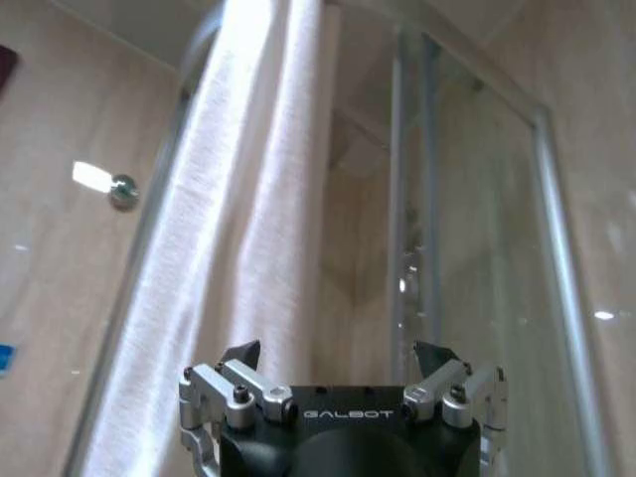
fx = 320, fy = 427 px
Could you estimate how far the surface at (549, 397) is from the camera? 66.6 centimeters
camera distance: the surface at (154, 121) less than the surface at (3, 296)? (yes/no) no
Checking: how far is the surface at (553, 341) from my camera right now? 67.9 centimeters
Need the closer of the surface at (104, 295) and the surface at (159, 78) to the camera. the surface at (104, 295)
